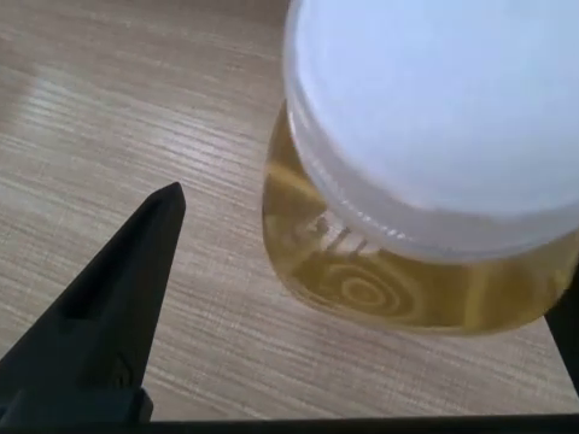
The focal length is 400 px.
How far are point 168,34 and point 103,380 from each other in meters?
0.227

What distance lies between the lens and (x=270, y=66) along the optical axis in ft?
0.749

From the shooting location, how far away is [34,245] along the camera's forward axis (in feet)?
0.717

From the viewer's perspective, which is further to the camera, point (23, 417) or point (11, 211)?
point (11, 211)

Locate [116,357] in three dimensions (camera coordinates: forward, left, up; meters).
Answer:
(0.080, 0.035, -0.028)

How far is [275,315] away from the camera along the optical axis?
0.624 ft

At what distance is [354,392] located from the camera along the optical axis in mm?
176

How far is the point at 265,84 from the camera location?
0.740 ft

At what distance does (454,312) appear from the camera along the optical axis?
0.242ft

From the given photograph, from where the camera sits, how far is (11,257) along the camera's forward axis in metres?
0.219

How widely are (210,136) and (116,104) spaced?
64 millimetres

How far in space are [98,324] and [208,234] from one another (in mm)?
128

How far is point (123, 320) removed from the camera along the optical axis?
84 mm

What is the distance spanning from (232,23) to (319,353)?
7.77 inches

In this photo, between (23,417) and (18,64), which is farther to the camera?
(18,64)

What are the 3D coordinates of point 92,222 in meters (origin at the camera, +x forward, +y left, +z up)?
(0.217, 0.107, -0.003)

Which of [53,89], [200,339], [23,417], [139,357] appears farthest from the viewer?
[53,89]

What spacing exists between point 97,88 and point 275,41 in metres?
0.112

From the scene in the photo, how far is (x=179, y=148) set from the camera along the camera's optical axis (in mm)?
222

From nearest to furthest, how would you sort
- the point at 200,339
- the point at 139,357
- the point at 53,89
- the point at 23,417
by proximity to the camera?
the point at 23,417 < the point at 139,357 < the point at 200,339 < the point at 53,89

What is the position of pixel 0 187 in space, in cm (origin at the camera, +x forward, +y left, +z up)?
(23.2, 16.6, 1.7)

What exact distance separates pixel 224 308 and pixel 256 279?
0.021m

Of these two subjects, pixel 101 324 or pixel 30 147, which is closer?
pixel 101 324
